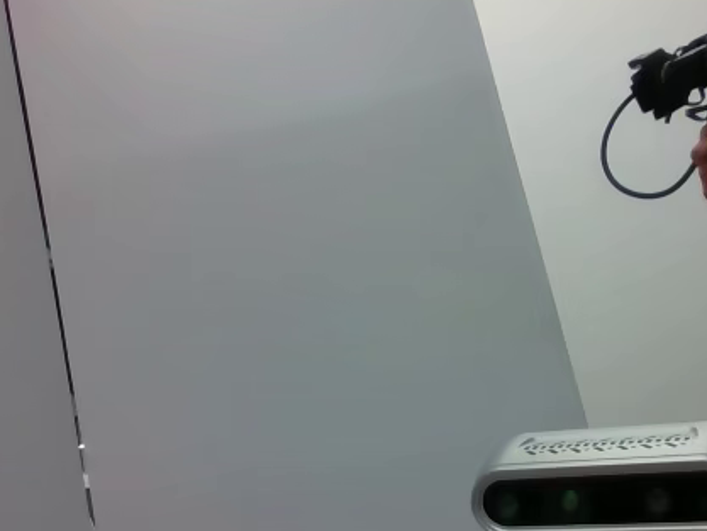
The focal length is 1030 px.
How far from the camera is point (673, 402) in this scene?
101.18 inches

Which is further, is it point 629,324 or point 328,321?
point 629,324

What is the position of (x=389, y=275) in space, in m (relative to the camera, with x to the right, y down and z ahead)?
(0.030, 0.008, 0.857)

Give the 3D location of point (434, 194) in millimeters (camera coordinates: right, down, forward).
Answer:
(68, -59, 862)

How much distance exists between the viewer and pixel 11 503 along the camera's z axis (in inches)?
30.55

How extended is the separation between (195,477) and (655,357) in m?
1.982

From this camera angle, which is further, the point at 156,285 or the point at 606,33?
the point at 606,33

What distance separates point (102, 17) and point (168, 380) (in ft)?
1.102

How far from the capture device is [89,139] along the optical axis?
929 millimetres

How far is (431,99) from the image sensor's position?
87.7 cm

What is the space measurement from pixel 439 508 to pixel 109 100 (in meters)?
0.460

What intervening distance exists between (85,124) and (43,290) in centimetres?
15.5

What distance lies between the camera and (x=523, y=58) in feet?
10.398

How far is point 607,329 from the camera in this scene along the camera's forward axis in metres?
2.718

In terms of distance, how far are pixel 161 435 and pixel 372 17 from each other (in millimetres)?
399

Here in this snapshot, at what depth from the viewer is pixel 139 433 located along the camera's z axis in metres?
0.873

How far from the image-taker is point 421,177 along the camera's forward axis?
0.866 metres

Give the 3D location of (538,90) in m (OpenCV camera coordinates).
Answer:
(0.549, -0.519, 3.099)

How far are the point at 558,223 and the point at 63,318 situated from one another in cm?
216.6

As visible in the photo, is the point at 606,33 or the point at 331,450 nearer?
the point at 331,450

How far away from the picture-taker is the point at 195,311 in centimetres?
88.4
